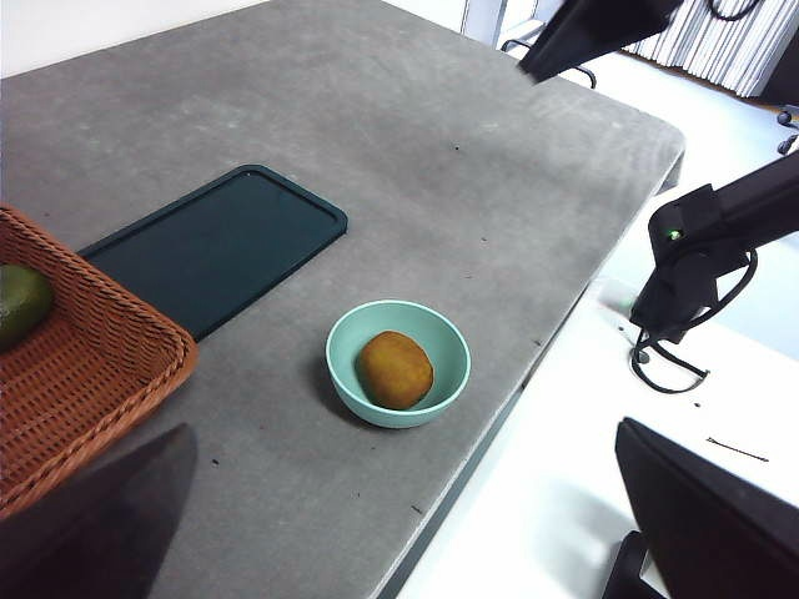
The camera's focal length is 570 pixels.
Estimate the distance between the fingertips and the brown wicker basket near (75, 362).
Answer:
43.6 centimeters from the fingertips.
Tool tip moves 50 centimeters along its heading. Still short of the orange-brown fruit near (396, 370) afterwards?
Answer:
No.
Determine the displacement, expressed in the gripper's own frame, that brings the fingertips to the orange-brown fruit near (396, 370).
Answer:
Go 1.2 centimeters to the left, 14.6 centimeters down and 31.2 centimeters forward.
